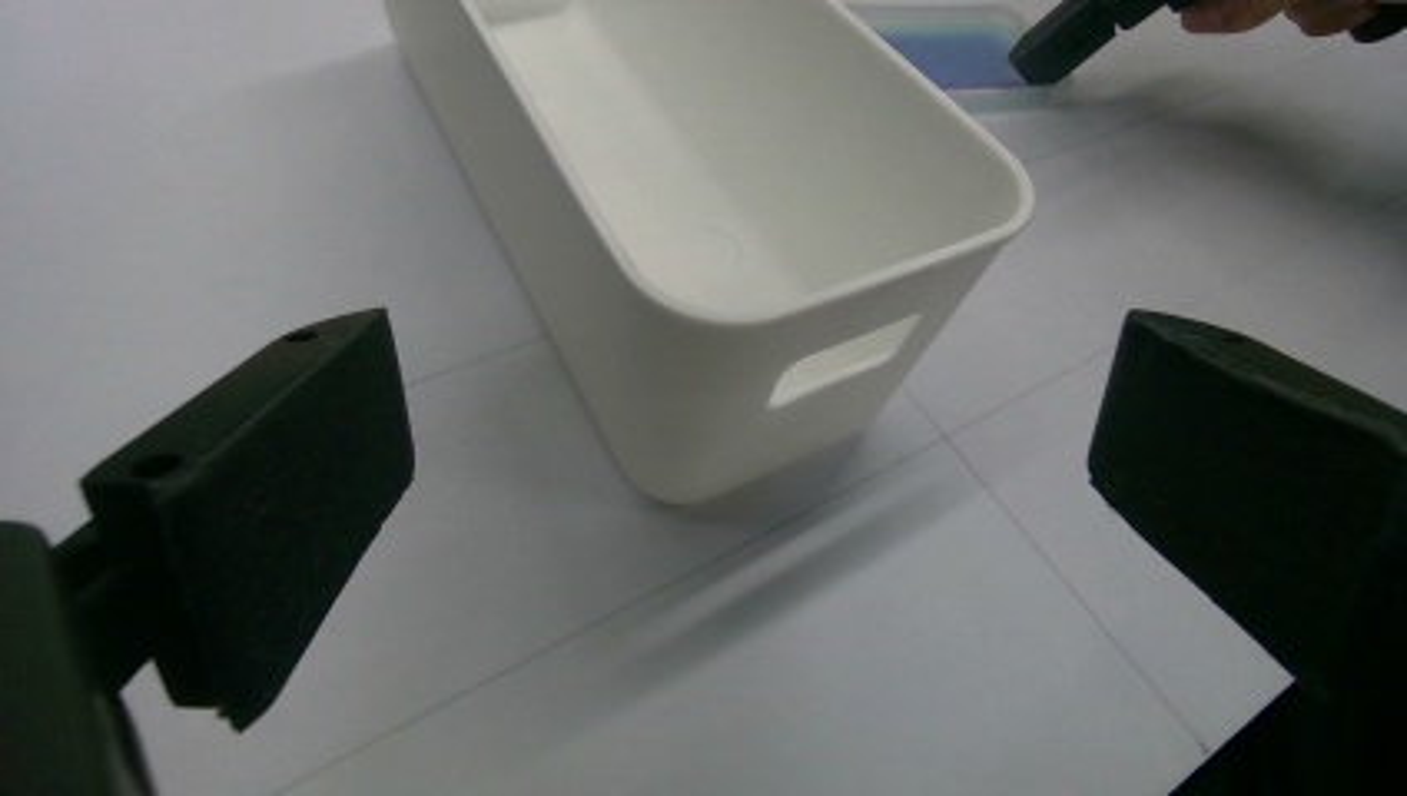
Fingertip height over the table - 0.107 meters.
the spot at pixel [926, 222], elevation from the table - 0.067 meters.
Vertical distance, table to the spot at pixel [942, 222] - 0.071 meters.
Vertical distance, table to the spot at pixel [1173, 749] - 0.000 meters.
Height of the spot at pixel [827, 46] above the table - 0.083 meters.
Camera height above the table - 0.194 meters.
